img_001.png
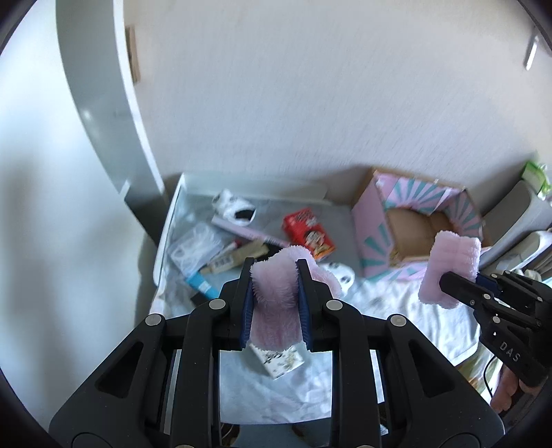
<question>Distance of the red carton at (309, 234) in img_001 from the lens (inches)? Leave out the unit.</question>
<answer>14.5</answer>
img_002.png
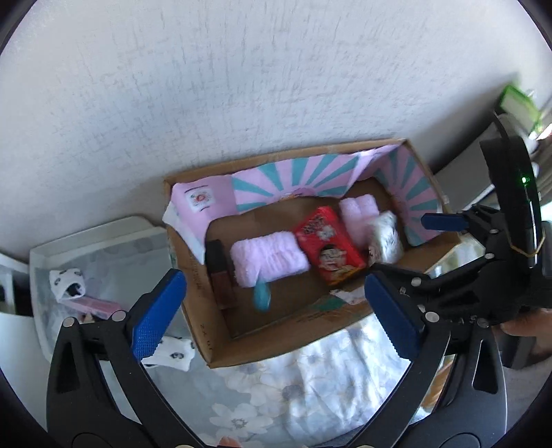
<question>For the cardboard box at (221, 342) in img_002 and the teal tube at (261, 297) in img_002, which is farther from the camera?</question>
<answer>teal tube</answer>
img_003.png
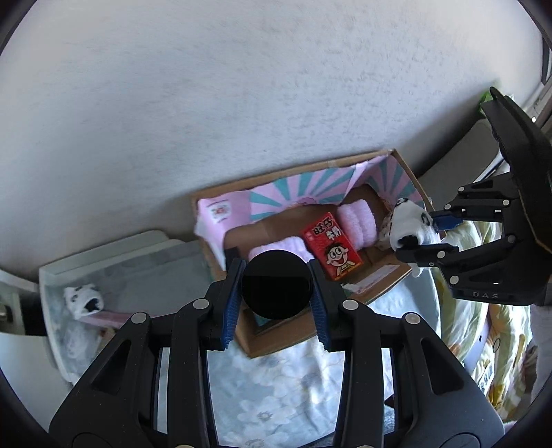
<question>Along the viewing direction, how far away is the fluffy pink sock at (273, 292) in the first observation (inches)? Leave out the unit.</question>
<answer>4.2</answer>
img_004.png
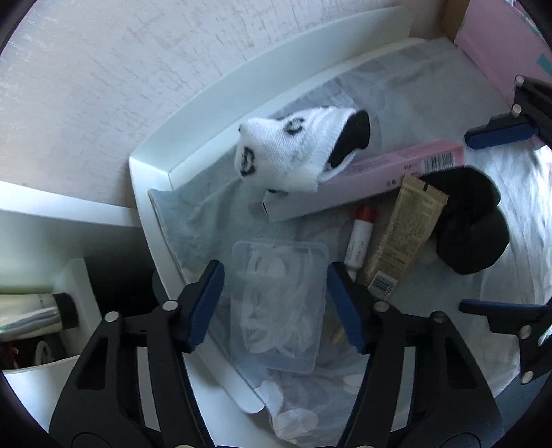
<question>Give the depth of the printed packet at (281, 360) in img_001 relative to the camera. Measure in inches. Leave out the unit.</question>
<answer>10.2</answer>
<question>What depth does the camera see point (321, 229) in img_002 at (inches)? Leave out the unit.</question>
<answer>9.5</answer>
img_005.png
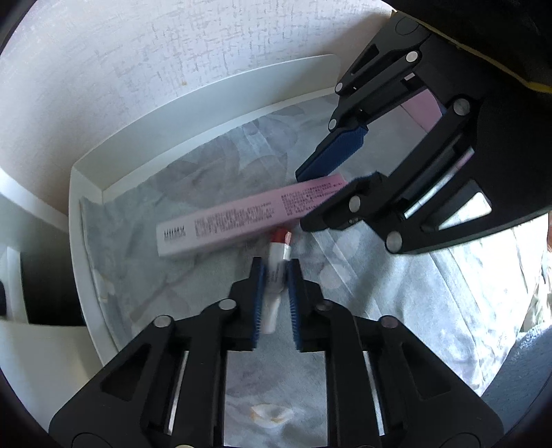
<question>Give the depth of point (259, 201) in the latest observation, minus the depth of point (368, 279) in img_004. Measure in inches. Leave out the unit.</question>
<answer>1.2</answer>
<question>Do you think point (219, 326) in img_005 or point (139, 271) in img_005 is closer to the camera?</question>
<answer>point (219, 326) in img_005</answer>
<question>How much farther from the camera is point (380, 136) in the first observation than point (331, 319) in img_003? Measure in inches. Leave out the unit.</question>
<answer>8.7</answer>
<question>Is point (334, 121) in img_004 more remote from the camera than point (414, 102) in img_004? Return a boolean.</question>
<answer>false</answer>
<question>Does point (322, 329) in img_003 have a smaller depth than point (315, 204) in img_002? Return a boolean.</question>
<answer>true</answer>
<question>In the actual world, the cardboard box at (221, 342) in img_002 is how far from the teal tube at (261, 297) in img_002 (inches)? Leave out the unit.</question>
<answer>2.7</answer>
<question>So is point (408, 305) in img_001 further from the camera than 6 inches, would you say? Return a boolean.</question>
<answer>true</answer>
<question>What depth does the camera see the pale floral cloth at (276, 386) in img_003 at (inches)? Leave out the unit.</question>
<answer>8.9</answer>
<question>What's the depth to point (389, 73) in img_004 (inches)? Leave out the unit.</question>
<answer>5.0</answer>
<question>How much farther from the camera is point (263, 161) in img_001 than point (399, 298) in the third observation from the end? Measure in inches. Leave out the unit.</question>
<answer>3.3</answer>
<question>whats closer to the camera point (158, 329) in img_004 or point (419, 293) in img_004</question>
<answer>point (158, 329) in img_004</answer>
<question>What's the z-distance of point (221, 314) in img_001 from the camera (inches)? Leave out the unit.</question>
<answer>2.9</answer>
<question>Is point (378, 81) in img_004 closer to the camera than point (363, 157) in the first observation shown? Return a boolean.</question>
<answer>true</answer>
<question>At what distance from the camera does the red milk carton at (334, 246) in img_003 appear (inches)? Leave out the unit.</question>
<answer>10.7</answer>
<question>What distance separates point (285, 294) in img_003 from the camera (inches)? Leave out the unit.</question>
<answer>4.2</answer>
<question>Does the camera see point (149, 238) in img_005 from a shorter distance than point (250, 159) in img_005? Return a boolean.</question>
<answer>true</answer>
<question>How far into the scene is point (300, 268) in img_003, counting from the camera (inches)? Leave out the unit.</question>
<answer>4.3</answer>
